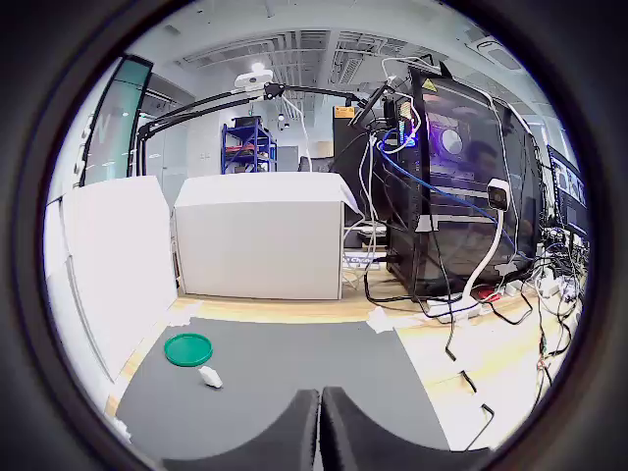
(1) Between the surface at [141, 397] and the green lid at pixel [187, 349], which is nearer the lens?
Solution: The surface at [141, 397]
(2) When you look at this photo, can you tell me which of the two, the spot at pixel [209, 378] or the surface at [431, 437], is positioned farther away from the camera that took it?
Solution: The spot at pixel [209, 378]
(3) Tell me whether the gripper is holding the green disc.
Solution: No, the gripper isn't holding the green disc.
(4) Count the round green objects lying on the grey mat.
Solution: There is one round green object on the mat.
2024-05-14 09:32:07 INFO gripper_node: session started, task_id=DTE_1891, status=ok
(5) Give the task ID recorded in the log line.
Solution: DTE_1891
(6) I'd like to know the distance between the spot at pixel [209, 378] and the green lid at pixel [187, 349]. Report lengths in centimetres.
Solution: 9.9 centimeters
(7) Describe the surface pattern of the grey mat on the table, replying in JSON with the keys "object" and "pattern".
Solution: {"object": "grey mat", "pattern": "plain"}
